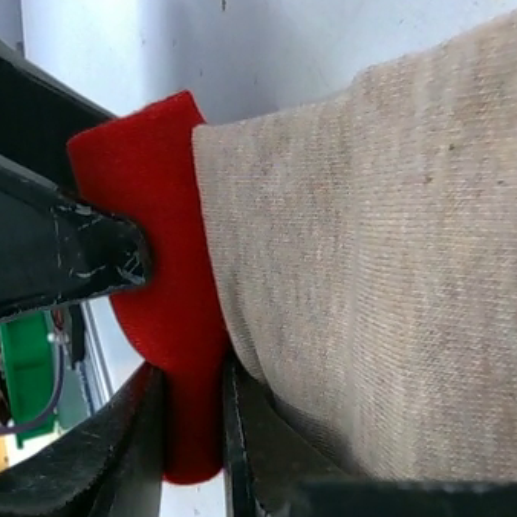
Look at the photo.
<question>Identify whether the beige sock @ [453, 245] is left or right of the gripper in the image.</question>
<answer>Right.</answer>
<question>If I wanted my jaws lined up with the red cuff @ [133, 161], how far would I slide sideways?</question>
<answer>Something like 12 mm left.</answer>
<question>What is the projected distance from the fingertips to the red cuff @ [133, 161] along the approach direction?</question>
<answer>Roughly 17 mm.</answer>
